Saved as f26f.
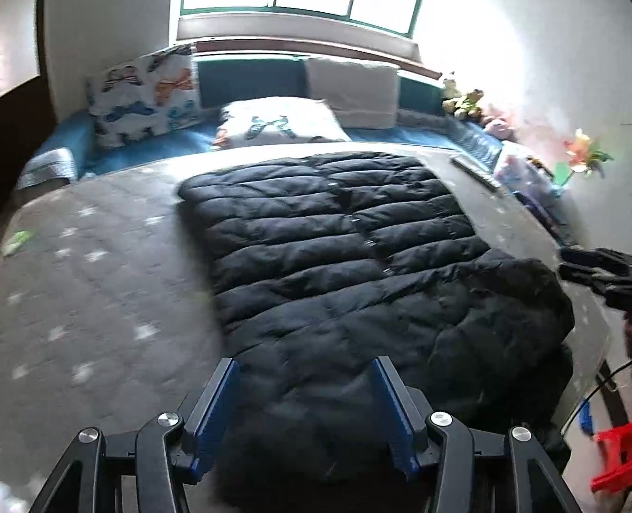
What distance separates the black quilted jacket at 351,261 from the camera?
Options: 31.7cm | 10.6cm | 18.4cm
31.7cm
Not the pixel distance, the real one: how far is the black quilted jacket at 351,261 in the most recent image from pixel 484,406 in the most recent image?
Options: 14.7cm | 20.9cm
20.9cm
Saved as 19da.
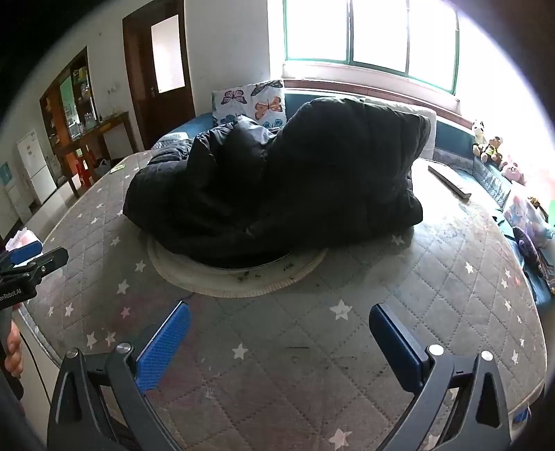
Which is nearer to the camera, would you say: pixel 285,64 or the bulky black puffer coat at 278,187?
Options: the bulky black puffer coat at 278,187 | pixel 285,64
the bulky black puffer coat at 278,187
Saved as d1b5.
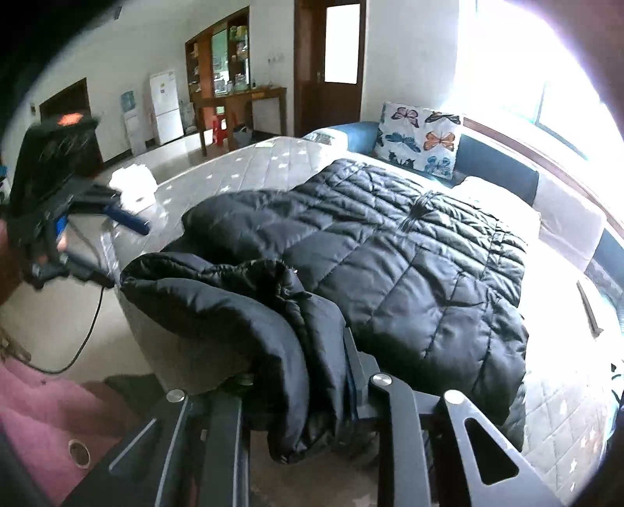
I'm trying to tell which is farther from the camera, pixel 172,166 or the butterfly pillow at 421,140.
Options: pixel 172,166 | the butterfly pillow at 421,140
pixel 172,166
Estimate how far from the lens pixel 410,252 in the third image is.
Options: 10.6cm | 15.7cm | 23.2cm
23.2cm
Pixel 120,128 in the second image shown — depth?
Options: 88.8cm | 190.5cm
190.5cm
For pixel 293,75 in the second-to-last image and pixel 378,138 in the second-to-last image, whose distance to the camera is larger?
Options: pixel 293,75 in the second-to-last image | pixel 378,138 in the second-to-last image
pixel 293,75 in the second-to-last image
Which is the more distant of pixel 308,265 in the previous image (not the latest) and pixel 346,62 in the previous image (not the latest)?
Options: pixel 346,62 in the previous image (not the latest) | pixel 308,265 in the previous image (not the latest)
pixel 346,62 in the previous image (not the latest)
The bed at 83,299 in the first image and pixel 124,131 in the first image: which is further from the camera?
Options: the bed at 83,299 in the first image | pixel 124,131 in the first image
pixel 124,131 in the first image
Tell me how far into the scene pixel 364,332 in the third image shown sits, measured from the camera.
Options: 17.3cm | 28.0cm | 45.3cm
17.3cm
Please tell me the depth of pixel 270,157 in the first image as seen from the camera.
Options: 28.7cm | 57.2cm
57.2cm
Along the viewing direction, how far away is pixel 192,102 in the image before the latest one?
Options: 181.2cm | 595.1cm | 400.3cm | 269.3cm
181.2cm
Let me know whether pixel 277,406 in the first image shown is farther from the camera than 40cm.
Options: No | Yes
No
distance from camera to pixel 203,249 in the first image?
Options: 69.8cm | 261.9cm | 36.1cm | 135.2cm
36.1cm
